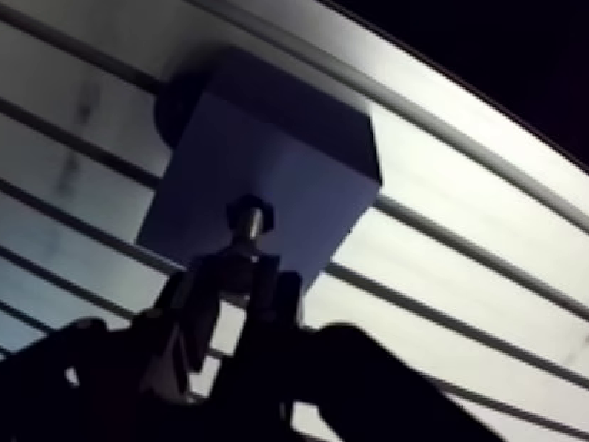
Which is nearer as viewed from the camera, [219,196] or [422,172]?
[219,196]

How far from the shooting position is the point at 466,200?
0.925 ft

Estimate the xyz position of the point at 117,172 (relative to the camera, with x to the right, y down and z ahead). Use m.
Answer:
(-0.096, -0.026, 0.287)

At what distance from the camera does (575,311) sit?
0.324 m

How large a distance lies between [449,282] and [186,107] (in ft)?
0.581

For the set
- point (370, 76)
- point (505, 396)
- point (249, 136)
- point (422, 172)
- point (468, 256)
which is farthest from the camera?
point (505, 396)

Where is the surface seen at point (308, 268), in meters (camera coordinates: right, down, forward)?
(0.006, 0.019, 0.224)

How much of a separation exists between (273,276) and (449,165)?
0.145 m

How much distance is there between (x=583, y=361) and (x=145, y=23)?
35.2 cm

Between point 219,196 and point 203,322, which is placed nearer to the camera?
point 203,322

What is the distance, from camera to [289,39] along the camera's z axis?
251 mm

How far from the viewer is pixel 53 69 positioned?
256 mm

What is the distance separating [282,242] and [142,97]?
0.360 ft

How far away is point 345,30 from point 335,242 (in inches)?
3.88

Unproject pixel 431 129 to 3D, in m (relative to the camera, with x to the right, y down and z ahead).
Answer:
(0.068, -0.046, 0.268)

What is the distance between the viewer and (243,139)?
19.6cm

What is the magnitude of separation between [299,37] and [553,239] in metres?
0.181

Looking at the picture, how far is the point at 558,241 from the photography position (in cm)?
29.1

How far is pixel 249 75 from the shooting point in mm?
222

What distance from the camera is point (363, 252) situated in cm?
30.2

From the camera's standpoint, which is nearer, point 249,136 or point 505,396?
point 249,136

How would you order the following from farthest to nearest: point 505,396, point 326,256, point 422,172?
1. point 505,396
2. point 422,172
3. point 326,256

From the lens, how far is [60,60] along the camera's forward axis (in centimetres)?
25.4
